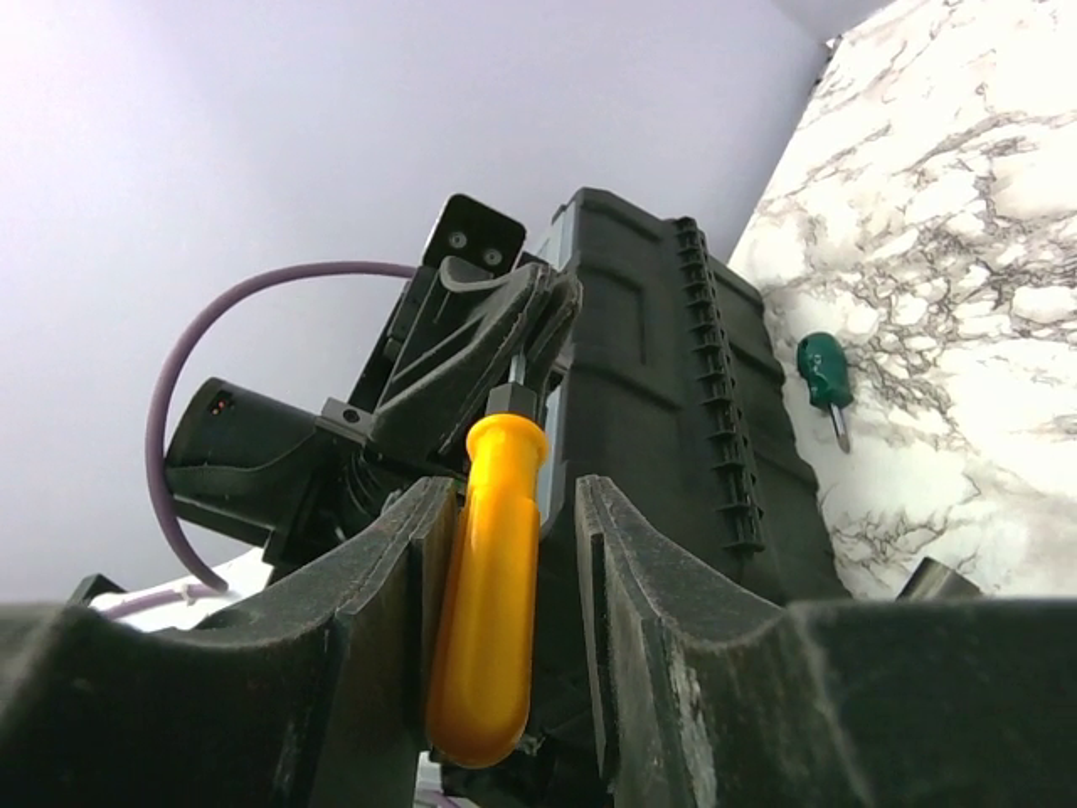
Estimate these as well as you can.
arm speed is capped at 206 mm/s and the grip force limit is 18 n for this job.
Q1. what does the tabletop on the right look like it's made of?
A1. marble or a marble-look surface

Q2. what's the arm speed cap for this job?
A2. 206 mm/s

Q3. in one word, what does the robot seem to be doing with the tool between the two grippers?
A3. handover

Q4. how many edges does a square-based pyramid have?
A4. a square-based pyramid has eight edges.

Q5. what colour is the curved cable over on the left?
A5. the curved cable is a dull purple.

